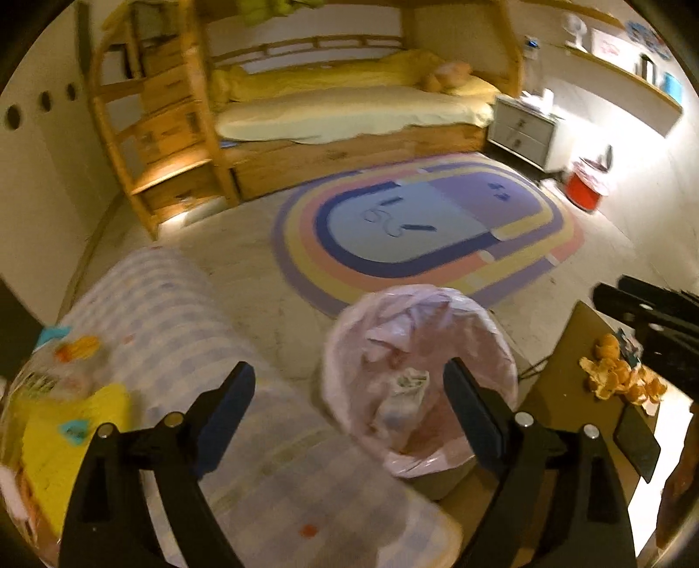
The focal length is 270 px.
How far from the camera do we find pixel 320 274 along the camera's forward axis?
0.828 m

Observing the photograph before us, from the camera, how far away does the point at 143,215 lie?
3.186 feet

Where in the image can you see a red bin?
[583, 186]

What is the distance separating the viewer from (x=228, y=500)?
12.1 centimetres

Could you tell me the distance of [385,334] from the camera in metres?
0.443

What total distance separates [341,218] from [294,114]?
1.711 ft

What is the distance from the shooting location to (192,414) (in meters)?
0.071

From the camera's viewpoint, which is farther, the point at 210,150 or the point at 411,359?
the point at 210,150

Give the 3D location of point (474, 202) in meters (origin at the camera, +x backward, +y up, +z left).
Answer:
(-1.044, 0.409, -0.554)

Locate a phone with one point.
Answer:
(635, 441)

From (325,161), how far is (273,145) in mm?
263

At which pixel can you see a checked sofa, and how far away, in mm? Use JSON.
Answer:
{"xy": [174, 331], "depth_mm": 213}

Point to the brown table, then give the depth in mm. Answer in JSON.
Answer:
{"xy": [568, 349], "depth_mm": 299}

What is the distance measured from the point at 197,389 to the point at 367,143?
129.2 cm

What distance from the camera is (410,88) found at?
1509mm

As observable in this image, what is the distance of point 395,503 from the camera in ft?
0.460

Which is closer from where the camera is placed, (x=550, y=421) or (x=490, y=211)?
(x=550, y=421)

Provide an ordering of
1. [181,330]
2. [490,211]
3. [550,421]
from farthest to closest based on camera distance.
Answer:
[490,211]
[550,421]
[181,330]

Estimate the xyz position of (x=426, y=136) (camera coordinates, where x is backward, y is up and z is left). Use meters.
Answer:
(-1.238, 0.863, -0.423)

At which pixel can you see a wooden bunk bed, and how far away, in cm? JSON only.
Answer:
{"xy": [349, 114], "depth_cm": 101.0}

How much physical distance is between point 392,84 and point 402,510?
2.464 m

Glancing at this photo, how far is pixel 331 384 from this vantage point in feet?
1.080

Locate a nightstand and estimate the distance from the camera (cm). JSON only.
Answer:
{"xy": [522, 127], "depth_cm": 105.8}
